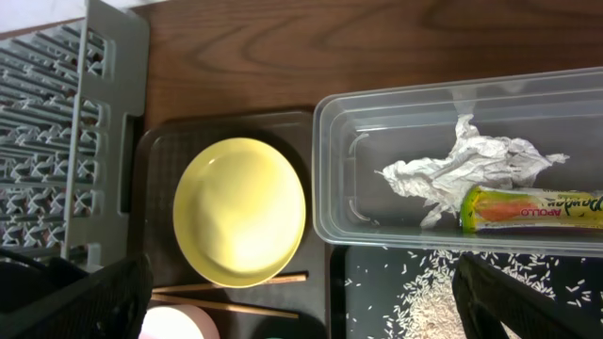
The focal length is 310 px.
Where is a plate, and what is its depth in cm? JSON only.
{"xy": [239, 203], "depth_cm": 40.3}
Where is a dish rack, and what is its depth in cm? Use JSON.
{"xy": [95, 52], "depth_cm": 41.0}
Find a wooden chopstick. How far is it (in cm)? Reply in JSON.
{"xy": [233, 307], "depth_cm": 38.8}
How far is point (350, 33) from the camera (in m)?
0.39
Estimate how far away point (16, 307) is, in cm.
18.2
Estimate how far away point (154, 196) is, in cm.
44.9
